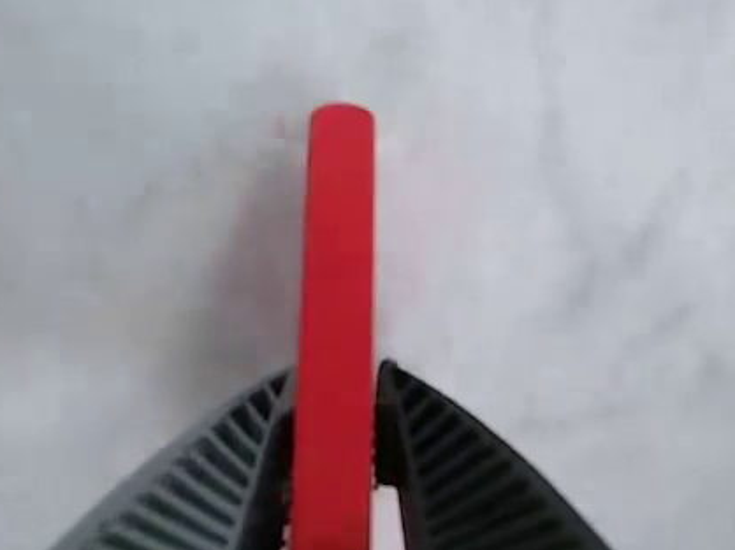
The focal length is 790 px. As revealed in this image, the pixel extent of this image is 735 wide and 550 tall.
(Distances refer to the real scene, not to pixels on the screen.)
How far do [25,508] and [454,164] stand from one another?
9.4 cm

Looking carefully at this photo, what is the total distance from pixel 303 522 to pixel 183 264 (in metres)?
0.046

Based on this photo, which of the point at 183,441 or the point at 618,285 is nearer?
the point at 183,441

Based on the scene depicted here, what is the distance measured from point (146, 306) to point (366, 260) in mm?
42

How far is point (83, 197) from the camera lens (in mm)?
118

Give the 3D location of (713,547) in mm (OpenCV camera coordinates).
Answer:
(62, 49, 144)

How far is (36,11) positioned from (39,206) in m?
0.028

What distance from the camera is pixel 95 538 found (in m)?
0.089

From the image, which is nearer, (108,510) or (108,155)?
(108,510)

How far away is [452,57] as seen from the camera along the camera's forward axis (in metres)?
0.111

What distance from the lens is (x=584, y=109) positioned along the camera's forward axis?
114 millimetres

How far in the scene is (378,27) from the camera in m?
0.110

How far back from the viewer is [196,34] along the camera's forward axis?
110mm

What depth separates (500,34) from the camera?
0.361ft

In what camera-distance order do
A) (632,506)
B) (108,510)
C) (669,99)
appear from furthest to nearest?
(632,506) → (669,99) → (108,510)

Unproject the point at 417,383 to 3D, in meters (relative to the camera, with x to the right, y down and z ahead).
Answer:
(0.007, 0.016, 0.117)

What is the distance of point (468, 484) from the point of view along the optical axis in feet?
0.324

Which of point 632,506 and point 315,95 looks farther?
point 632,506

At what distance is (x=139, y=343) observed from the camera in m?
0.127

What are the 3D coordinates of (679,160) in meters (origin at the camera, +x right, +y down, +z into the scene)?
(0.046, -0.017, 0.117)

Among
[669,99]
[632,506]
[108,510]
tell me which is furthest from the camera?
[632,506]

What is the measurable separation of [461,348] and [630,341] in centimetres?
2.7
